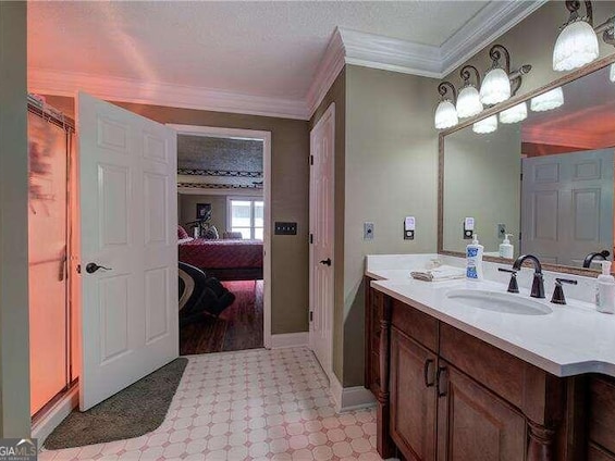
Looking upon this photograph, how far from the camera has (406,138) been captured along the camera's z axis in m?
1.98

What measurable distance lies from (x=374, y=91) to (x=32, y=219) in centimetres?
210

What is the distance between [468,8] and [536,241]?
126 cm

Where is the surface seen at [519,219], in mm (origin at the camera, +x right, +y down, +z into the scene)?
(1100, -59, 1528)

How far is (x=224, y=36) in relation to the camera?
188 centimetres

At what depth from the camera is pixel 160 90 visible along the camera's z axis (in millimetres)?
2579

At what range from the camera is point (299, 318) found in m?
2.95

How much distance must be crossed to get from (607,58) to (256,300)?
4230 millimetres

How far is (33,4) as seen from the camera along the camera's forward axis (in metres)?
1.65

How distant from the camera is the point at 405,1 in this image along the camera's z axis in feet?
5.04

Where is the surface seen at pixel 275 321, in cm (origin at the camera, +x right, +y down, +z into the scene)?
(-29, 86, 289)

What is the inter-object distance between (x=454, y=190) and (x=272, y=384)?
6.12 ft

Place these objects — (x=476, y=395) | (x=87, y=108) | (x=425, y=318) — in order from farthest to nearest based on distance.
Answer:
(x=87, y=108)
(x=425, y=318)
(x=476, y=395)

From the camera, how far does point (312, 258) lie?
277cm

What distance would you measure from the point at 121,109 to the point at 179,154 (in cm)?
362

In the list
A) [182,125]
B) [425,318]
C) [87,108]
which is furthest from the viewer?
[182,125]

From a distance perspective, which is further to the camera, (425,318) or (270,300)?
(270,300)

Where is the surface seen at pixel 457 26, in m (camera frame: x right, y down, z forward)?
(0.87, -1.17, 1.71)

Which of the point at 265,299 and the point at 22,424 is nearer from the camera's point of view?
the point at 22,424

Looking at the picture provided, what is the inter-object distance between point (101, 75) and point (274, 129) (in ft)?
4.57

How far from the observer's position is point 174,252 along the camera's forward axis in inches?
103

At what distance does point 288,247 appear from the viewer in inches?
115
